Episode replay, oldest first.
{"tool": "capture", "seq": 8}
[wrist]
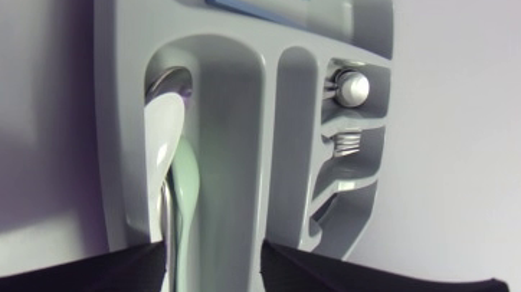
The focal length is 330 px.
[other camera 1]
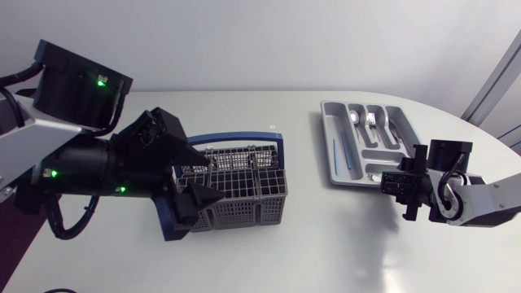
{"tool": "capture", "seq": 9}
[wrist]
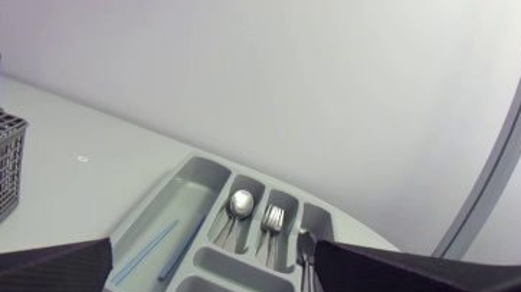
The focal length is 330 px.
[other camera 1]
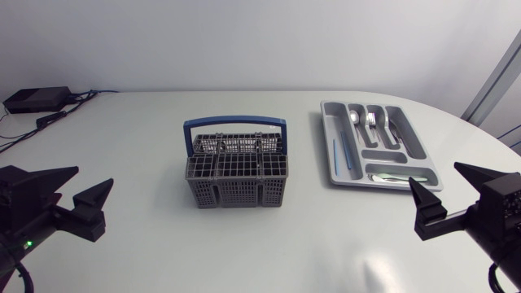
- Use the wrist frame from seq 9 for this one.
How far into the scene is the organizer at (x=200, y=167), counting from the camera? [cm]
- about 59 cm
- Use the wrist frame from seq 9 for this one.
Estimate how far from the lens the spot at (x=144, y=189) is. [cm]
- about 51 cm
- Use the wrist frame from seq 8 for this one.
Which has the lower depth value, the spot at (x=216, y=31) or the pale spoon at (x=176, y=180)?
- the spot at (x=216, y=31)
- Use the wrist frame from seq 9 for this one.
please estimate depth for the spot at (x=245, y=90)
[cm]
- about 76 cm
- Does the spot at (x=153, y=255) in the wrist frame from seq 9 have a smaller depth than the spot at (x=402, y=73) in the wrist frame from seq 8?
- yep
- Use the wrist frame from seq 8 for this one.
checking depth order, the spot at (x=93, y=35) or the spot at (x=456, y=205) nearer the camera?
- the spot at (x=93, y=35)
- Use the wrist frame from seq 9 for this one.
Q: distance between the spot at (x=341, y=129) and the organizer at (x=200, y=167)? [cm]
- about 38 cm
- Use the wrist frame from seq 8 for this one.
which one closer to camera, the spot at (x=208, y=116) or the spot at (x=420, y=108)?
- the spot at (x=208, y=116)
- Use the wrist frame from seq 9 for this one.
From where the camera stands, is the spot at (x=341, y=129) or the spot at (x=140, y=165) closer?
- the spot at (x=140, y=165)
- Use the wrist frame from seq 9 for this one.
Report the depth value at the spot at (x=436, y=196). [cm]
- about 85 cm
